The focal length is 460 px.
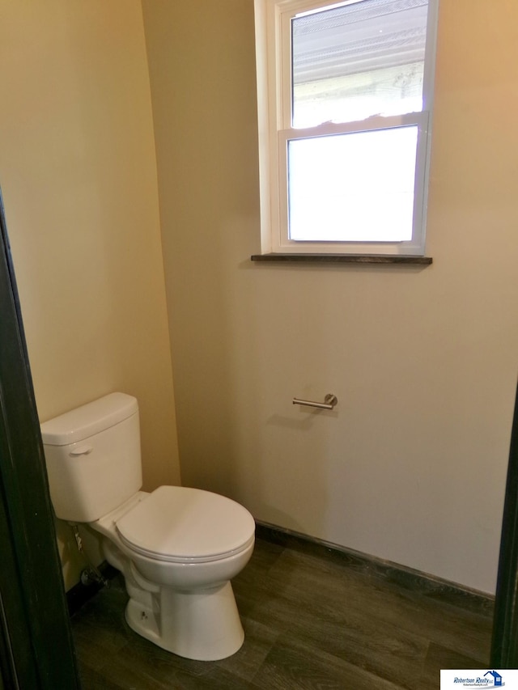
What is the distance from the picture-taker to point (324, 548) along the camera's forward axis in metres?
1.99

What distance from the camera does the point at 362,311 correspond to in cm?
168

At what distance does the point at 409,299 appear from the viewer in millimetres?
1587

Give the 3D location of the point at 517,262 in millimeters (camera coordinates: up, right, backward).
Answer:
(251, 787, -1395)

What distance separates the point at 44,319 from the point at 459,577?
177 cm

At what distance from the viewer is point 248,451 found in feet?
6.80

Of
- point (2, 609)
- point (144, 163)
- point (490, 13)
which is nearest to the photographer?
point (2, 609)

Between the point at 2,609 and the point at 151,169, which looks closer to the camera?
the point at 2,609

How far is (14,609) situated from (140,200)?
151 cm

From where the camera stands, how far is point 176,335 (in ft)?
6.92

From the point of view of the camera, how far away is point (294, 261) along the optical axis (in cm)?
175

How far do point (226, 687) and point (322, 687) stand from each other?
30cm

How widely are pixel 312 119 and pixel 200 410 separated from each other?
1316 millimetres

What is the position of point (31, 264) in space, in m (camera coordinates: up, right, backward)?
(0.26, -0.74, -1.49)

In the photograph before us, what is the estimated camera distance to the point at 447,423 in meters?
1.61

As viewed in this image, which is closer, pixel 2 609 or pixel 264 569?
pixel 2 609

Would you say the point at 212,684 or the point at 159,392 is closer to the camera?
the point at 212,684

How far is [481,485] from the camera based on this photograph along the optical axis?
160 cm

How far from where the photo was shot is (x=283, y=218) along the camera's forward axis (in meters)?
1.82

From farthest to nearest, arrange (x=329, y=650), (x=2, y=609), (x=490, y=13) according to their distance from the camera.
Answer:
(x=329, y=650) → (x=490, y=13) → (x=2, y=609)

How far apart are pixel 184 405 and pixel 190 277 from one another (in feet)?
2.03

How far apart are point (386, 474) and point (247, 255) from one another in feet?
3.36

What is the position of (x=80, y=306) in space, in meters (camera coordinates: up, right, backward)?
(0.14, -0.65, -1.67)
